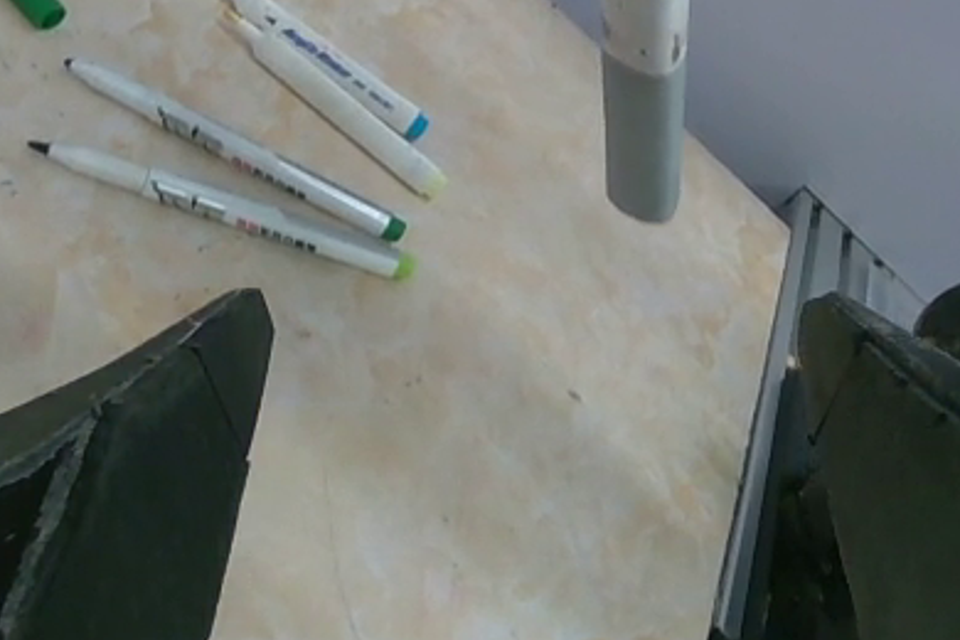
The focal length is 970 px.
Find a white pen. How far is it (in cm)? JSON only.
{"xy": [176, 190], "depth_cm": 30.8}
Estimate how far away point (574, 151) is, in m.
0.510
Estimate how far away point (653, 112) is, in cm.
14.4
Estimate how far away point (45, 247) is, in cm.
27.4
